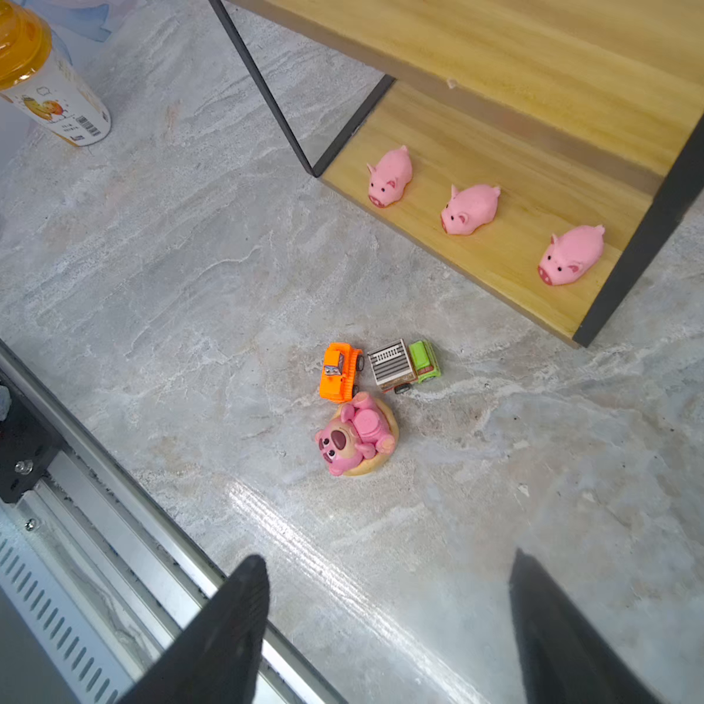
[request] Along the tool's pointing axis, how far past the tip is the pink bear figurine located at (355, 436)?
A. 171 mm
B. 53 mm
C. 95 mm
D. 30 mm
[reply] A
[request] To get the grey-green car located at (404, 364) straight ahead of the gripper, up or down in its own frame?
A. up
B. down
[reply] B
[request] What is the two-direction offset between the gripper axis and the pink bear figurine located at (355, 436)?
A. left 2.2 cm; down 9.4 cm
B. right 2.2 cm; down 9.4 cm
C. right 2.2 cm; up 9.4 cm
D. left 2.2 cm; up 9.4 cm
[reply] A
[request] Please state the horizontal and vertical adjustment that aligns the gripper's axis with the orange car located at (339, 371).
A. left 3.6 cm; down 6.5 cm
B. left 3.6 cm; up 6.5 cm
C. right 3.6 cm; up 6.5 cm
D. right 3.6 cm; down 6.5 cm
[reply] A
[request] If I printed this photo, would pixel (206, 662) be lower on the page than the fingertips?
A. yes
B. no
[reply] A
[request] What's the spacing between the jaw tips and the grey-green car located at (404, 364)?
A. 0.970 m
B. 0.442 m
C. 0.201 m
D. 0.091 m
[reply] C
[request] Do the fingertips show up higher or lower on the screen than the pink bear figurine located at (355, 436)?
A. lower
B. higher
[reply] A
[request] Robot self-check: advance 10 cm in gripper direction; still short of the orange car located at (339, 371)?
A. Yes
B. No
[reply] A
